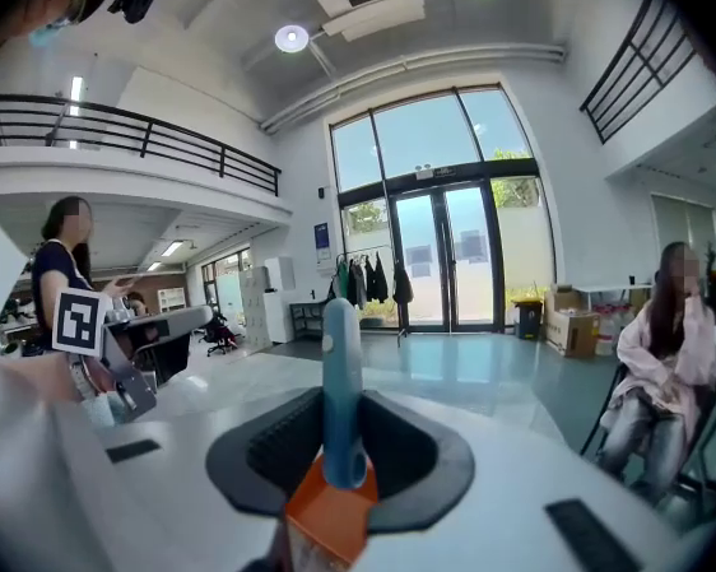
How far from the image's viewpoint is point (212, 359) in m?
3.00

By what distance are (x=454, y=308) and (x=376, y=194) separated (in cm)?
224.7

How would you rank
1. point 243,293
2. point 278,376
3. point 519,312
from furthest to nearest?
point 243,293 → point 519,312 → point 278,376

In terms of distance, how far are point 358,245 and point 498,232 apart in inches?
88.06

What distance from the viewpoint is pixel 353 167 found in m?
3.24

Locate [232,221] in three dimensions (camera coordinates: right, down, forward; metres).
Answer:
(-2.493, -1.342, 3.346)

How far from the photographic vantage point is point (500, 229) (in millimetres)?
2464

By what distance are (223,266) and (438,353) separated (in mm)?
5785

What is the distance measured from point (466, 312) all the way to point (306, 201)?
335.5cm

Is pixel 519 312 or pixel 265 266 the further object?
pixel 265 266

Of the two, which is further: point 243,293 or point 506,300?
point 243,293

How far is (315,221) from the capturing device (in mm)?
3330

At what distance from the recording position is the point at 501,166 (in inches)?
89.39

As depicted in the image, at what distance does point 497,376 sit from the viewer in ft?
4.86

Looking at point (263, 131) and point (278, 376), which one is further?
point (263, 131)

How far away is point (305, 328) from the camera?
354.9 centimetres

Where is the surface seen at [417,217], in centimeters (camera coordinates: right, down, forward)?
(94.4, -110.0, 294.2)

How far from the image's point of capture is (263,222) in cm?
317.2

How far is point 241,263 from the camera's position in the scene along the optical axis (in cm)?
454.7

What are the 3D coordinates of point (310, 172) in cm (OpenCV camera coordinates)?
(-86.8, -213.6, 327.8)

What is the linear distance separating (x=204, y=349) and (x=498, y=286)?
601.5 centimetres

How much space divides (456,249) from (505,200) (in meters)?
1.06

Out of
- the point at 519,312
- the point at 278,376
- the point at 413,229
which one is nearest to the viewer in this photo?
the point at 278,376
